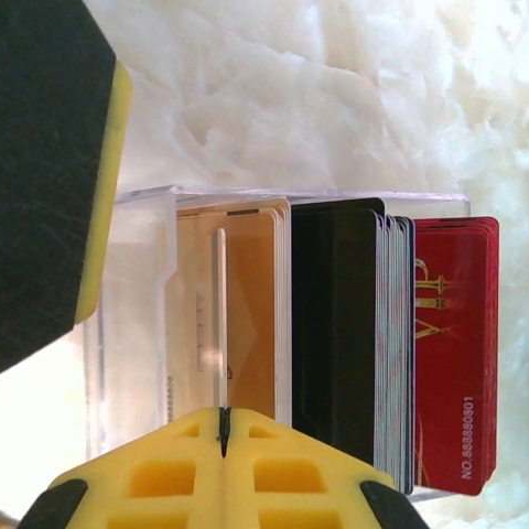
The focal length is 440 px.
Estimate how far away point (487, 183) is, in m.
0.245
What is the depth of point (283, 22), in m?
0.185
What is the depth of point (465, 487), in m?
0.139
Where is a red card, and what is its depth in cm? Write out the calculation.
Pixel: (456, 248)
Opposite edges: (455, 491), (457, 219)
Apparent span = √((457 - 455)² + (491 - 219)²) = 272 px
Physical span ≈ 8.9 cm
Distance = focal length × physical span / apparent span = 440 × 8.9 / 272 = 14.4 cm
